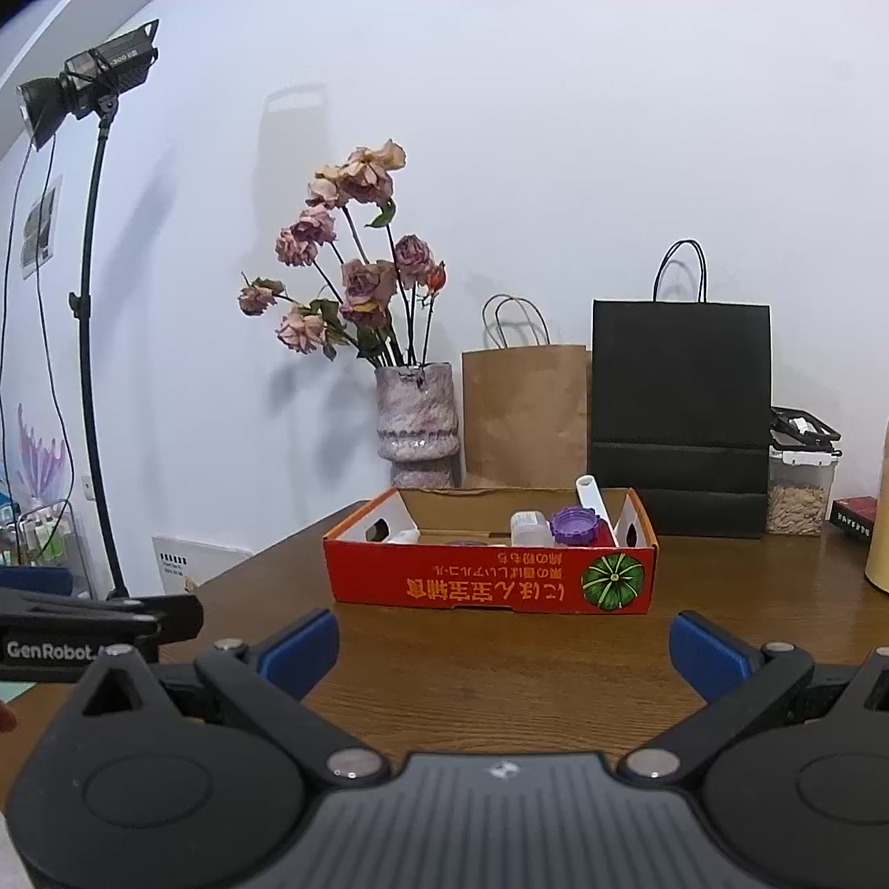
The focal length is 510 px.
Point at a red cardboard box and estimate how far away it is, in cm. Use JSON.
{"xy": [492, 578], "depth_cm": 47.7}
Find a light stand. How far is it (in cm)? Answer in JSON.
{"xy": [85, 343], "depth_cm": 66.3}
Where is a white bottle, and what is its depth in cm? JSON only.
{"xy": [529, 527], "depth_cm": 52.6}
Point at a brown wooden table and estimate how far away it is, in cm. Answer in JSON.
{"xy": [505, 657], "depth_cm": 41.1}
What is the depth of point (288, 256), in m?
0.682
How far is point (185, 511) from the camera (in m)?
1.127
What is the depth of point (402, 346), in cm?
85.8
